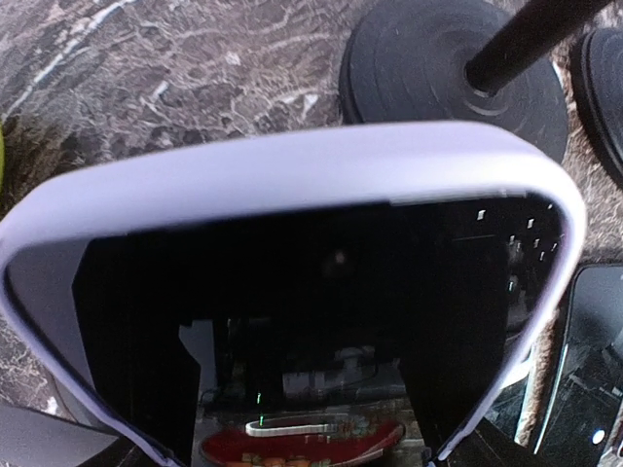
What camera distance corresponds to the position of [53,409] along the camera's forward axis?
0.137m

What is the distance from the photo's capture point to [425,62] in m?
0.114

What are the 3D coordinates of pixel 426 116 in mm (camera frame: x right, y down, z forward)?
(47, -45, 116)

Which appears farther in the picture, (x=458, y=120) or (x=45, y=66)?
(x=45, y=66)

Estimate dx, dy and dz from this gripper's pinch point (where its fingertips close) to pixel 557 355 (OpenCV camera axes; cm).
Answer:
(12.5, 0.7, 3.4)

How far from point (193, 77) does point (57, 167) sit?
0.279 ft

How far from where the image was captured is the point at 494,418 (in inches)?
4.79

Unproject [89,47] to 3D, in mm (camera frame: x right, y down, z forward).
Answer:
(-118, -103, 137)

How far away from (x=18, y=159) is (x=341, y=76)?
179 millimetres

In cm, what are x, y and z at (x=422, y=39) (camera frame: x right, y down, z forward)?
(4.9, -8.0, 11.4)

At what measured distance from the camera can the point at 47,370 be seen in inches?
5.41

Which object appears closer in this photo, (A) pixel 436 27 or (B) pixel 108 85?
(A) pixel 436 27

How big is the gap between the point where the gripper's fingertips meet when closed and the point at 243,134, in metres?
0.108

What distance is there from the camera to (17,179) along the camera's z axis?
0.138m

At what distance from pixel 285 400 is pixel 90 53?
0.633ft

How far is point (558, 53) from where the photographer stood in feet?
0.428

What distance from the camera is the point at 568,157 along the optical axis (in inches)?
5.13

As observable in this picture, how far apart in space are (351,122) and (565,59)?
14.1 centimetres

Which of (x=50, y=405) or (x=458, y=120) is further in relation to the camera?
(x=50, y=405)

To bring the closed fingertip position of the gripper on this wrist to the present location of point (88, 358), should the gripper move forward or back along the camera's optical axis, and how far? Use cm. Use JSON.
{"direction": "back", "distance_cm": 3.8}

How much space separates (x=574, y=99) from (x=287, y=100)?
0.157 m

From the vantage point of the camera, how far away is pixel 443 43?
0.113m

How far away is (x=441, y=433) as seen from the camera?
72 mm

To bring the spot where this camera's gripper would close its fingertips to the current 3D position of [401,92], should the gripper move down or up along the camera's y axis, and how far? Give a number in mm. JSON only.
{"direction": "up", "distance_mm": 108}

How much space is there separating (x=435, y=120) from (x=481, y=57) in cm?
3.1

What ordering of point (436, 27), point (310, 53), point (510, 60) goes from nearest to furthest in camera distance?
point (510, 60), point (436, 27), point (310, 53)

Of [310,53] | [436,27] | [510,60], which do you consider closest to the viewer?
[510,60]
